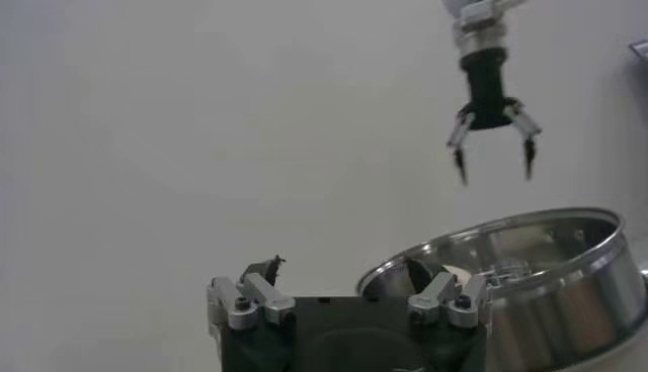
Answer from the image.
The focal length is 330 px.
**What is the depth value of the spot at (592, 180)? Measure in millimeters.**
Approximately 834 mm.

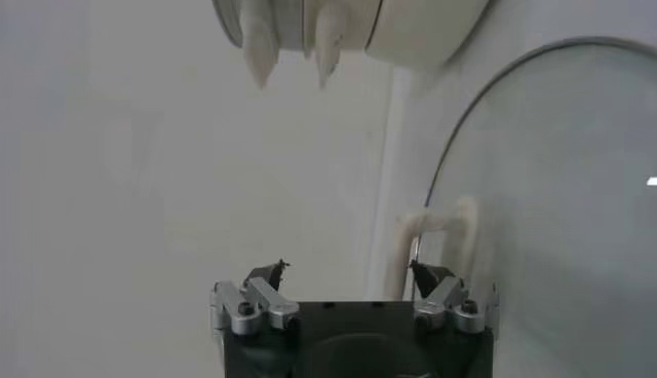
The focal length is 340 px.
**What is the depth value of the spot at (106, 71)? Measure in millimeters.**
Approximately 550 mm.

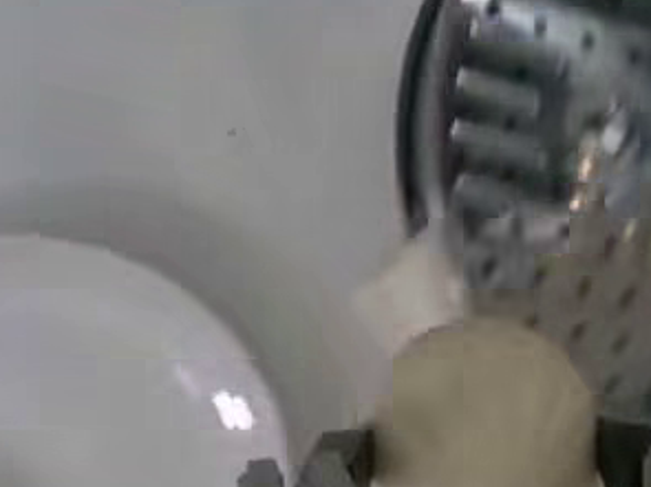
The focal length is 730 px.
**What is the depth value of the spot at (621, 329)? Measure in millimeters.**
Approximately 338 mm.

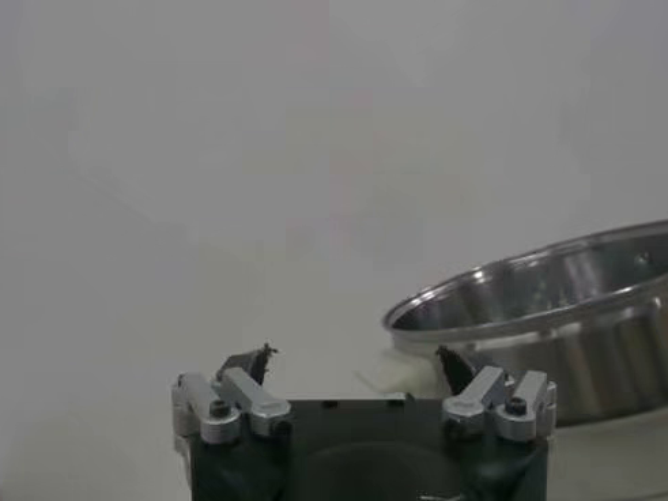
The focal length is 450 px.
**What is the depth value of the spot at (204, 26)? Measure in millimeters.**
Approximately 614 mm.

